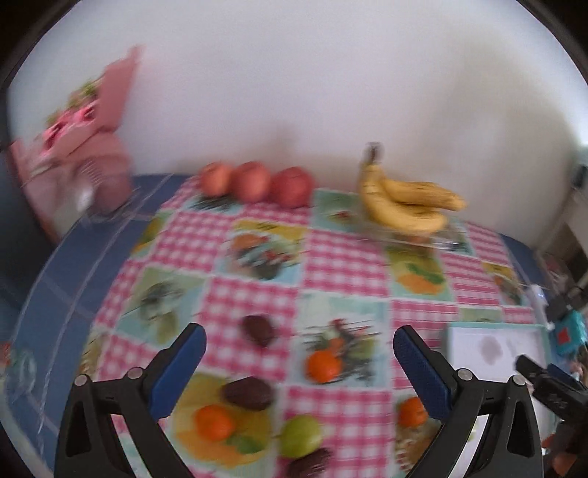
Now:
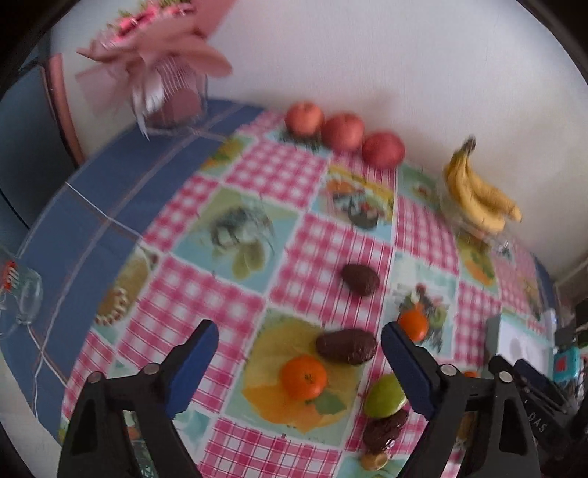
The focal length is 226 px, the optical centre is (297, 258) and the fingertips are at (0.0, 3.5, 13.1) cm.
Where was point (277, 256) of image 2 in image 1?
[187, 321]
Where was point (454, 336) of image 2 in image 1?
[389, 363]
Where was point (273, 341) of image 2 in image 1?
[189, 394]
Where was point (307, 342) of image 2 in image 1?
[216, 392]
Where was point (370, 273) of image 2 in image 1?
[263, 323]
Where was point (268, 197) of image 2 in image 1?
[181, 269]
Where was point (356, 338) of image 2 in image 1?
[247, 387]
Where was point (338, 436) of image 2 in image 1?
[261, 473]
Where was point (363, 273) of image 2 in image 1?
[256, 324]
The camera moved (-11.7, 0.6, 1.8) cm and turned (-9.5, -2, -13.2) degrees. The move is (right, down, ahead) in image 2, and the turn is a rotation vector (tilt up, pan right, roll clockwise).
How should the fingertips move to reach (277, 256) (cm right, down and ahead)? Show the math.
In image 1: (187, 321)
Lens distortion: too large to triangulate
Estimated depth ≈ 25.1 cm
Right of the camera = (x − centre x) × depth ÷ focal length = (277 − 297) × 25.1 ÷ 226 = -2.2 cm
Down from the camera = (y − centre y) × depth ÷ focal length = (256 − 258) × 25.1 ÷ 226 = -0.2 cm
From the fingertips = (right, down, depth) − fingertips = (-2.2, -0.2, 25.1) − (0.0, 3.5, 13.1) = (-2.2, -3.7, 12.0) cm
Between the fingers? no
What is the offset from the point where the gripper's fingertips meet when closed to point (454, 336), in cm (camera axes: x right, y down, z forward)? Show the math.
In image 1: (389, 363)
Lens distortion: too large to triangulate
Estimated depth ≈ 23.7 cm
Right of the camera ≈ 21.0 cm
Down from the camera ≈ 10.5 cm
From the fingertips = (right, down, depth) − fingertips = (21.0, 10.5, 23.7) − (0.0, 3.5, 13.1) = (21.0, 7.0, 10.6) cm
Between the fingers? no
